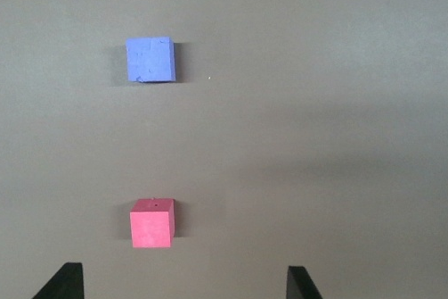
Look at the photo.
Using clock directions with 12 straight ahead, is the purple block at (150, 54) nearer 3 o'clock or 9 o'clock for someone in front of the camera facing it?
1: 9 o'clock
2: 3 o'clock
2
In pixel coordinates where y counts downward from the top row, which of the purple block at (150, 54) or the red block at (152, 218) has the larger y value?
1: the purple block
2: the red block
2
Could a small rightward step, from the camera's view, help line the gripper up with the purple block at (150, 54)?
1: yes
2: no
2
